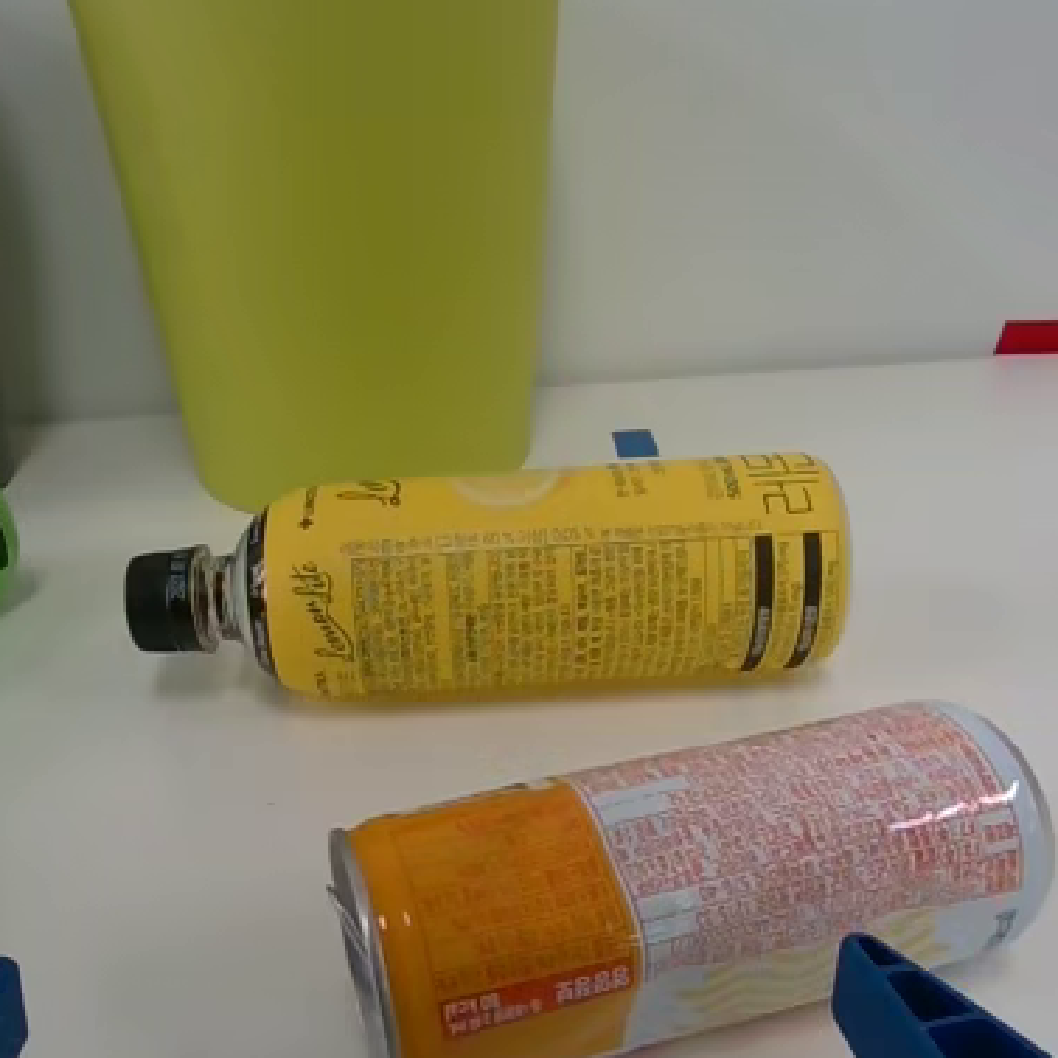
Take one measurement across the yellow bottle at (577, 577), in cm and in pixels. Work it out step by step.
Actual size ~ 20.5 cm
Opposite edges: (126, 613), (848, 557)
Size in the image = sqrt((848 - 126)**2 + (613 - 557)**2) = 724 px
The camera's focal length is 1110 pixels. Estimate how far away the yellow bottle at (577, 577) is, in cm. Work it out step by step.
Depth = focal length * actual size / size in the image = 1110 * 20.5 / 724 = 31.4 cm
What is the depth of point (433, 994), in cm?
18.1
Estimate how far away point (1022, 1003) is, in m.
0.223
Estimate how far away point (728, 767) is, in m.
0.210
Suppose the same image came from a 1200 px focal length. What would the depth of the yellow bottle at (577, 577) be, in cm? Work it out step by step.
Depth = focal length * actual size / size in the image = 1200 * 20.5 / 724 = 34.0 cm
